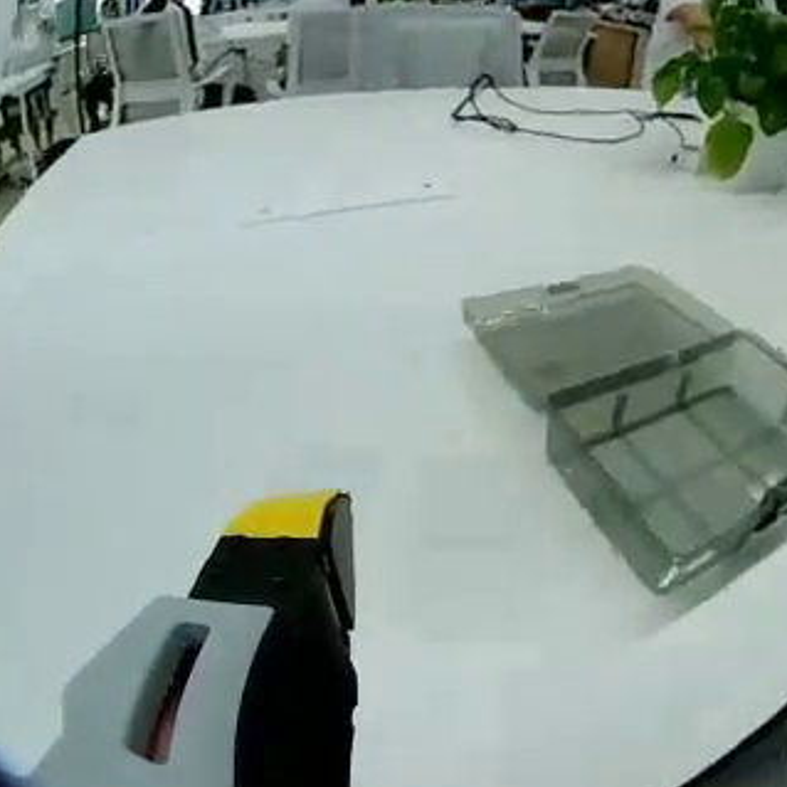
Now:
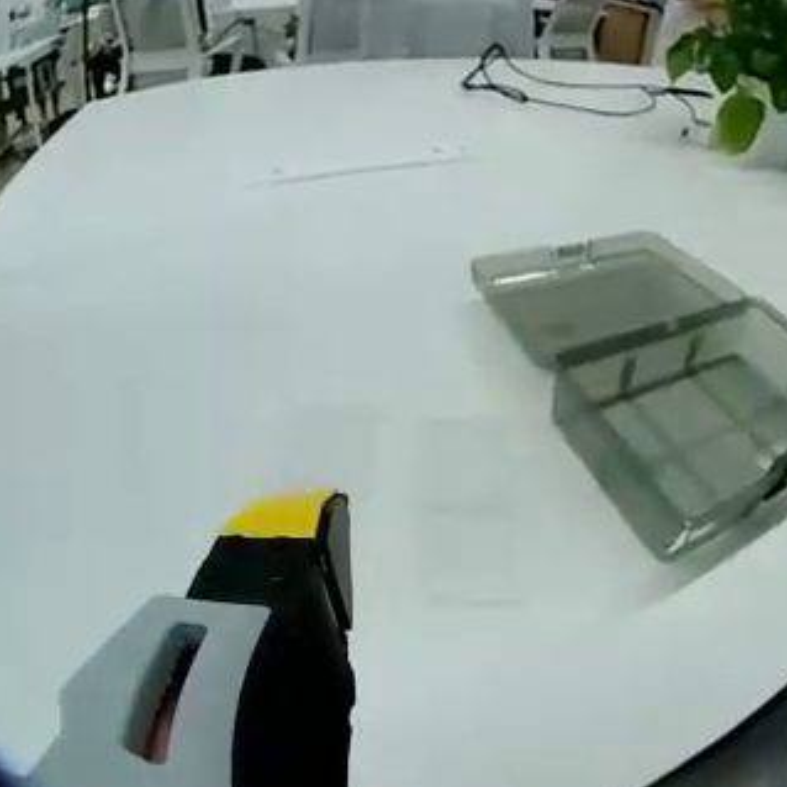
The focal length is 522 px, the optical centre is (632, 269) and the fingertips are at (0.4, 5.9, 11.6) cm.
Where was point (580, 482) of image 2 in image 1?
[575, 518]
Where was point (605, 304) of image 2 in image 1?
[596, 342]
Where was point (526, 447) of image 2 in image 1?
[521, 485]
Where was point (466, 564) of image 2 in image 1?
[464, 599]
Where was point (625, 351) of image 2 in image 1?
[616, 389]
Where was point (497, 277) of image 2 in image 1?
[488, 318]
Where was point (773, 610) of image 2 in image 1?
[765, 640]
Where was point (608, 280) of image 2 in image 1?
[598, 316]
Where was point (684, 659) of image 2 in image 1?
[678, 689]
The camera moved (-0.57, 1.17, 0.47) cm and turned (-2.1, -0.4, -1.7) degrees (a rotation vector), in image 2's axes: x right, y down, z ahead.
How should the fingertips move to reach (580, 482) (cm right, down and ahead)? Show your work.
Same point in image 1: (575, 518)
Lens distortion: too large to triangulate
Estimated depth ≈ 25.0 cm
Right of the camera ≈ -2.6 cm
Down from the camera ≈ 10.9 cm
Offset = (right, down, depth) − fingertips = (-2.6, 10.9, 25.0) − (0.4, 5.9, 11.6) = (-3.0, 5.0, 13.4) cm
Would closing now pinch that exact spot? no
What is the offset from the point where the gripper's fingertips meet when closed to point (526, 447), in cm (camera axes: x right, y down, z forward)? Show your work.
Same point in image 1: (521, 485)
Lens distortion: too large to triangulate
Estimated depth ≈ 26.1 cm
Right of the camera ≈ -5.6 cm
Down from the camera ≈ 9.5 cm
Offset = (right, down, depth) − fingertips = (-5.6, 9.5, 26.1) − (0.4, 5.9, 11.6) = (-6.0, 3.6, 14.5) cm
Would closing now pinch that exact spot? no
